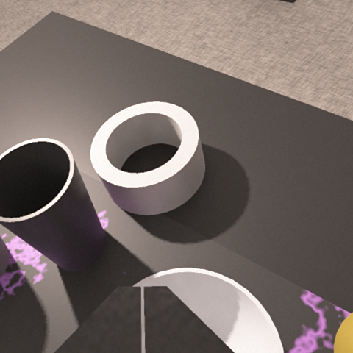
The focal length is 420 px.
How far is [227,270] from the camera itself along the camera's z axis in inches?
14.12

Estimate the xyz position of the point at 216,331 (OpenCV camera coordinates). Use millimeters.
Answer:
(30, 119, 324)

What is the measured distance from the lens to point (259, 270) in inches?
13.94

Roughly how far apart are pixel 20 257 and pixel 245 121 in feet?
0.896

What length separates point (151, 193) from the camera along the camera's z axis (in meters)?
0.376

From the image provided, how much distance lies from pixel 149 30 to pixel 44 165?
62.36 inches

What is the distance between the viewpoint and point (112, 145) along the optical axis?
422 millimetres

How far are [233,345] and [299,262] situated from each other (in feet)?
0.290

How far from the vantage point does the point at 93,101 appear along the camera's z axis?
0.522m

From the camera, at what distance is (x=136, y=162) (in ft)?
1.470

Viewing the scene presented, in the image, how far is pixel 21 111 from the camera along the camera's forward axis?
1.765 feet

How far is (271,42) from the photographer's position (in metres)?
1.598

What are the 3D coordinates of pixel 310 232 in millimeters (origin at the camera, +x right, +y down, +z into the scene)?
(113, 48, 366)

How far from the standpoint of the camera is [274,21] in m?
1.670

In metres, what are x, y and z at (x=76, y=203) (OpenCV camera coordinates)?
(-0.077, 0.021, 0.315)
